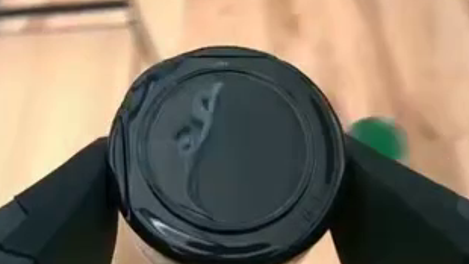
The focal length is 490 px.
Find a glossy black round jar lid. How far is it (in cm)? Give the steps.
Location: (226, 155)
Endpoints: (107, 147), (342, 175)
Apparent span = √((342 − 107)² + (175 − 147)²) = 237 px
Real span ≈ 4.3 cm
Distance = focal length × real span / apparent span = 490 × 4.3 / 237 = 8.9 cm
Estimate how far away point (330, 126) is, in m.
0.090
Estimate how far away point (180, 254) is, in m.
0.079
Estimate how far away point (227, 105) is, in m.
0.091
